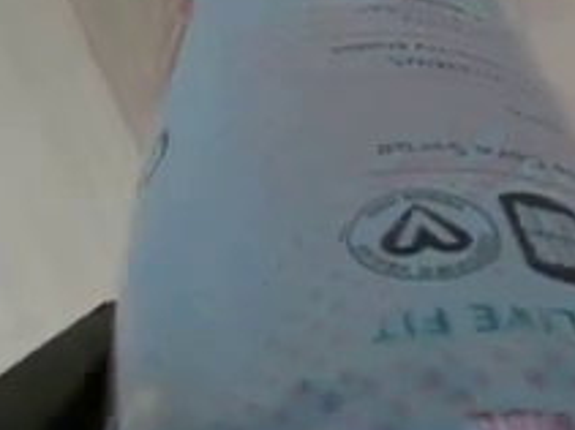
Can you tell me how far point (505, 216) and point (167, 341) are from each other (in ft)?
0.102

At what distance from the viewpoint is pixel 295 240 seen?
0.248ft

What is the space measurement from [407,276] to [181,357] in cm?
2.0

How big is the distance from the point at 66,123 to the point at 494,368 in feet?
0.526

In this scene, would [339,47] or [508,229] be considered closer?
[508,229]

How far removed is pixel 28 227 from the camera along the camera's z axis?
21.8 cm

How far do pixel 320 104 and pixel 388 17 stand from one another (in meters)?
0.021

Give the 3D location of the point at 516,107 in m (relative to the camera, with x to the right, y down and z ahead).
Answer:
(0.024, -0.011, 0.094)

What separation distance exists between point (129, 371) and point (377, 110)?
35 mm

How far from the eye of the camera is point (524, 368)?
0.063 metres

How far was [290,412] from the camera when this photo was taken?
6.3 centimetres

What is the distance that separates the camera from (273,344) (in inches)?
2.68

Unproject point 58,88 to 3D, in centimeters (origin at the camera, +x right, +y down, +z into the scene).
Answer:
(-5.2, -2.9, 20.1)

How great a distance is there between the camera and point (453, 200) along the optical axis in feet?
0.254

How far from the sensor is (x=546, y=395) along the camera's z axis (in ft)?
0.199

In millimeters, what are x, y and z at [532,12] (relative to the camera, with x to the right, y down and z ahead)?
(53, -43, 189)

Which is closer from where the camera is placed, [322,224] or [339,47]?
[322,224]

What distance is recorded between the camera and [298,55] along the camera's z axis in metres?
0.101

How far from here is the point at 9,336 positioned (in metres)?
0.234
